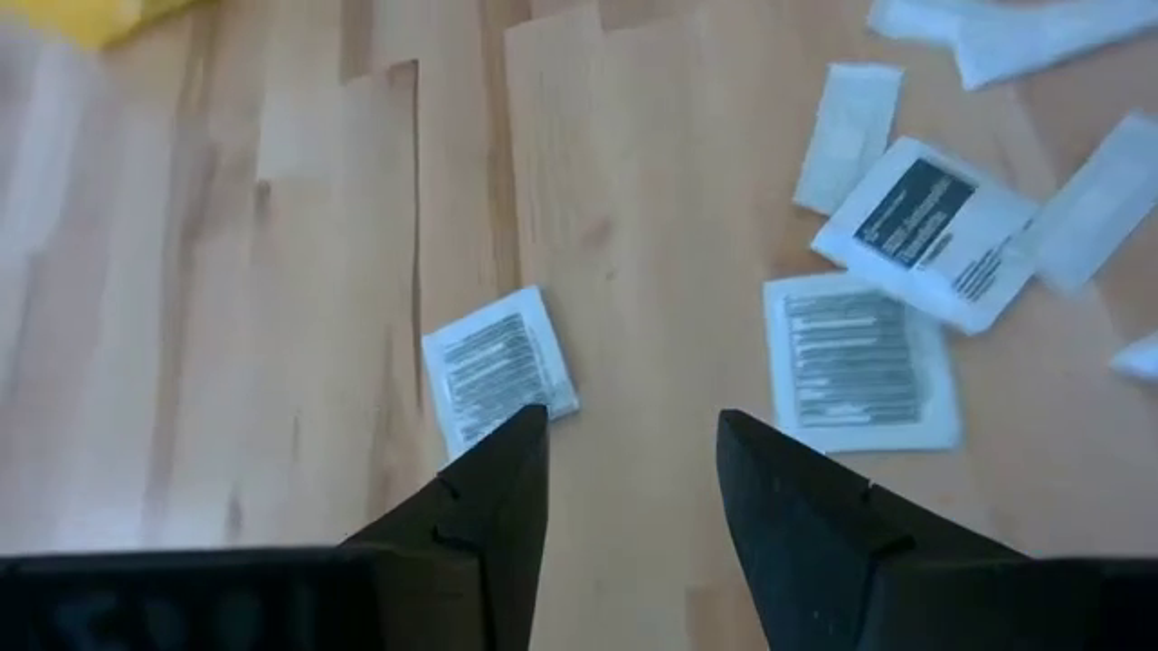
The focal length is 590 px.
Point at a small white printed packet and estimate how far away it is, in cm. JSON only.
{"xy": [496, 369], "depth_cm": 21.2}
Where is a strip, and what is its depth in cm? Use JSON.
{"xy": [862, 87], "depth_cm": 20.4}
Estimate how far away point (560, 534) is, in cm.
19.1
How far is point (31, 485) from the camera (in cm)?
26.2
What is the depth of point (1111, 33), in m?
0.186
